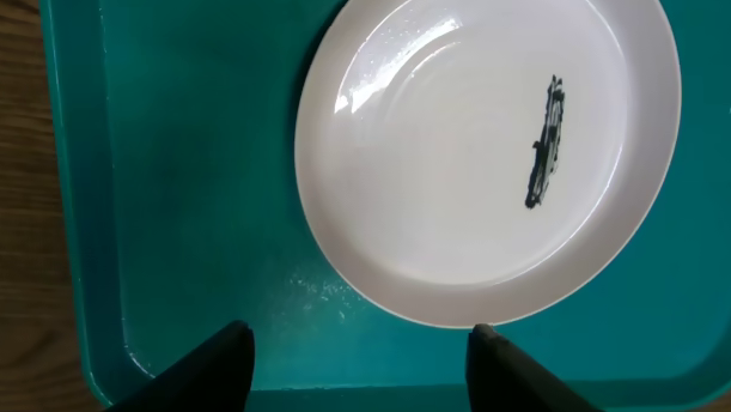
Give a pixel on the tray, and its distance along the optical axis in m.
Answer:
(180, 168), 0.176 m

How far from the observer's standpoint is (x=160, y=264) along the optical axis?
0.619 feet

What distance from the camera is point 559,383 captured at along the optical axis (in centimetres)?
6.6

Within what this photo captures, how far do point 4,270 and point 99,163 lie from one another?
2.80 inches

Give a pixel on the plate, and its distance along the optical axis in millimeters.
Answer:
(456, 168), 194 millimeters

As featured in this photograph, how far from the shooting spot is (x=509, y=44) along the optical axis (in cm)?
18.0

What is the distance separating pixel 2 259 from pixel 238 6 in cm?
15.7

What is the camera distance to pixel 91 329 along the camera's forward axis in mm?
180

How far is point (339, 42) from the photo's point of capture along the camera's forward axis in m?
0.165

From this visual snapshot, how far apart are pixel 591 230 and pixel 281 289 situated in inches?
6.76

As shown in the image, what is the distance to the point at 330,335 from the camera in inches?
8.55

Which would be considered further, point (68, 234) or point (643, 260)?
point (643, 260)

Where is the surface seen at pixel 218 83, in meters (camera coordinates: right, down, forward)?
(-0.064, -0.054, 0.168)

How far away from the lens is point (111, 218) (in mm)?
178

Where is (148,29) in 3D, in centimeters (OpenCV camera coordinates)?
(-9.0, -7.3, 15.8)

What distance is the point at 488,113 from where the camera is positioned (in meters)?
0.188

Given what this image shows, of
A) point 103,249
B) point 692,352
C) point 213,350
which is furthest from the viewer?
point 692,352

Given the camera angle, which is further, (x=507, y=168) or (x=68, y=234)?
(x=507, y=168)

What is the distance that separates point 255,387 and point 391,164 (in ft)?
0.486
